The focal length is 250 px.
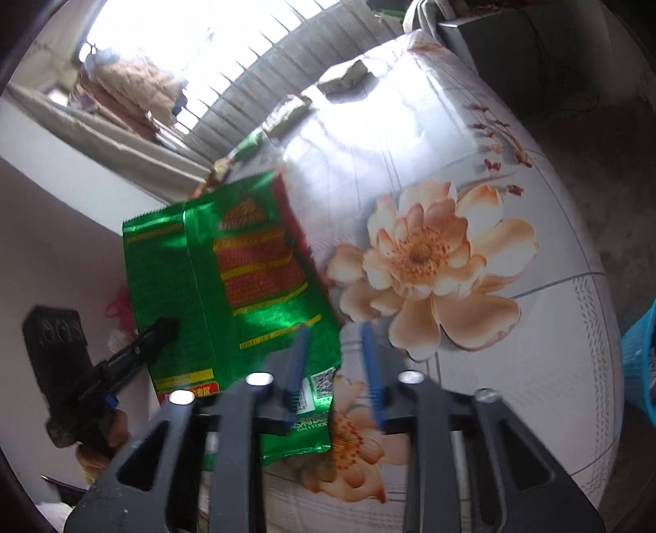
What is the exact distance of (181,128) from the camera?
1.762m

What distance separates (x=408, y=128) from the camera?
18.3 cm

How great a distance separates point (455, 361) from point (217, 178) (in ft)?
1.665

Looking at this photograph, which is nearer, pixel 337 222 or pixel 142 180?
pixel 337 222

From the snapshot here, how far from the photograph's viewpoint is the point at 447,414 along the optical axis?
0.198 feet

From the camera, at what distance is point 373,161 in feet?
0.637

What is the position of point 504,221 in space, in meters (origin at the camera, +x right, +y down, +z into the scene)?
(0.090, -0.026, 0.110)

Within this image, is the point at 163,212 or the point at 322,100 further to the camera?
the point at 322,100

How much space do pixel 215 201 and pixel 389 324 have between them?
16.6 cm

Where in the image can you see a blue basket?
(640, 361)

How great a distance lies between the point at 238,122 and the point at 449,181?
2323mm

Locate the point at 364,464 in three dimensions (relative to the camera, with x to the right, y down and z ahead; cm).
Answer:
(1.6, 10.4, 10.6)

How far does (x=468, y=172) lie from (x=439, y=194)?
0.082 ft

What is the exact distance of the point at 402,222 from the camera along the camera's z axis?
0.504 ft

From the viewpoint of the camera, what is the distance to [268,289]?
0.180 meters

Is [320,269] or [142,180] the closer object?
[320,269]

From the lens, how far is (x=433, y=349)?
113 millimetres

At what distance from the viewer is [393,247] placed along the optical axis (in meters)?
0.151
